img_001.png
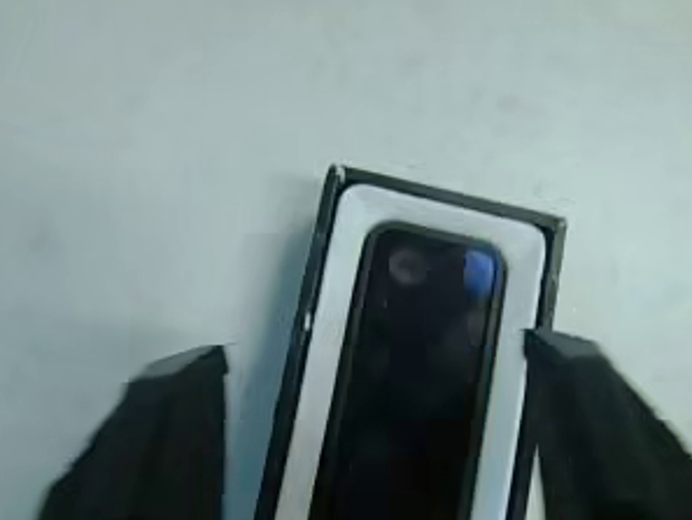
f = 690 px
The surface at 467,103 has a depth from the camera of 175 mm.
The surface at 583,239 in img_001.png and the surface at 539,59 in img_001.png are 47 mm apart.
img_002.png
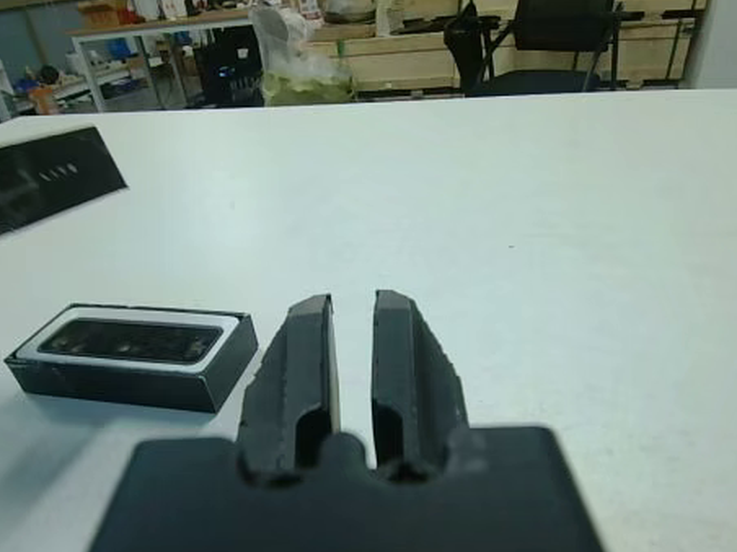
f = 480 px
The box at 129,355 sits 217 mm from the camera.
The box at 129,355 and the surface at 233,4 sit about 3743 mm from each other.
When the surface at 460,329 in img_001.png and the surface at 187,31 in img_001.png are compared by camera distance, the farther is the surface at 187,31 in img_001.png.
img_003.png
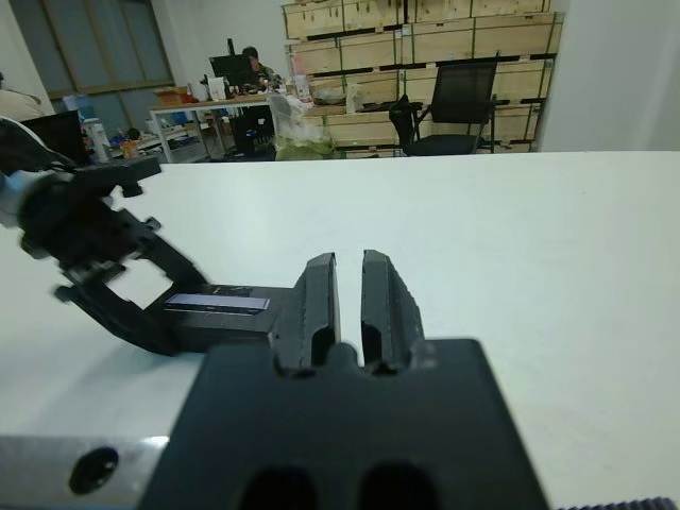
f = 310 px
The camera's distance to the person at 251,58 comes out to 3292 mm.
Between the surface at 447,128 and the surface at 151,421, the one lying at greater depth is the surface at 447,128.
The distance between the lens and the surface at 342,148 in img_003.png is 2693 mm.
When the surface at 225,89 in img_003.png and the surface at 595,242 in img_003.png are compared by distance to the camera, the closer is the surface at 595,242 in img_003.png.
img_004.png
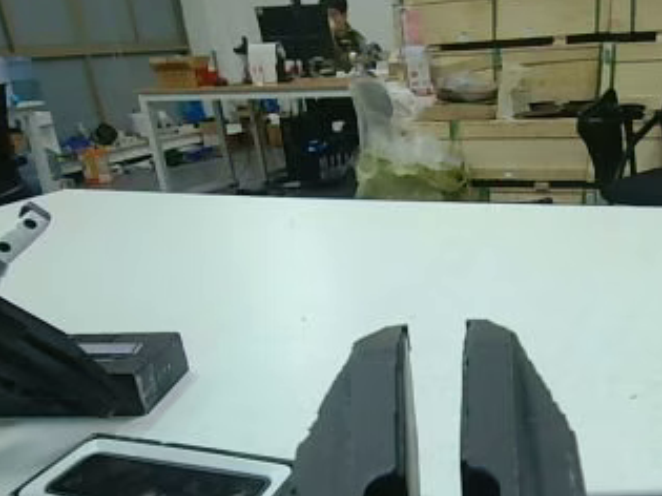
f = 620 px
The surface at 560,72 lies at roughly 2703 mm from the camera.
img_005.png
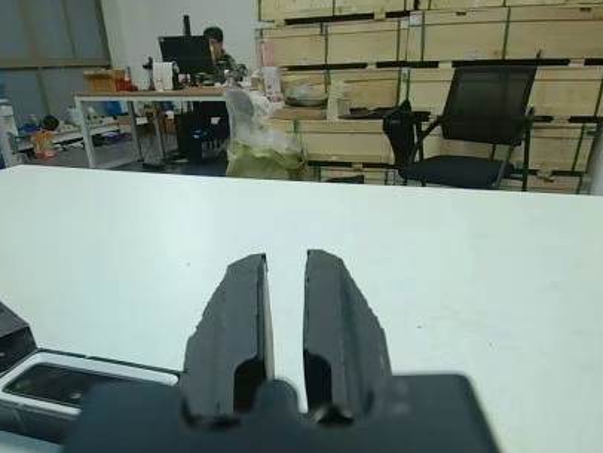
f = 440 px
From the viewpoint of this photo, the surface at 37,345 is 308 mm away.
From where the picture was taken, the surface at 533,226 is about 526 mm away.
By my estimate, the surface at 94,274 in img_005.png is 425 mm from the camera.
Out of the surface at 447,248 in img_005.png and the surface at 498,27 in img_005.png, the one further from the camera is the surface at 498,27 in img_005.png.
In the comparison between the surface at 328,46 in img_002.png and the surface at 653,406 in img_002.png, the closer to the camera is the surface at 653,406 in img_002.png.
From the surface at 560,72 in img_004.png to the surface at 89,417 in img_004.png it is 2727 mm.
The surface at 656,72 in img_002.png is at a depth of 2422 mm.
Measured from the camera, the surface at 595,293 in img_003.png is 264 mm away.
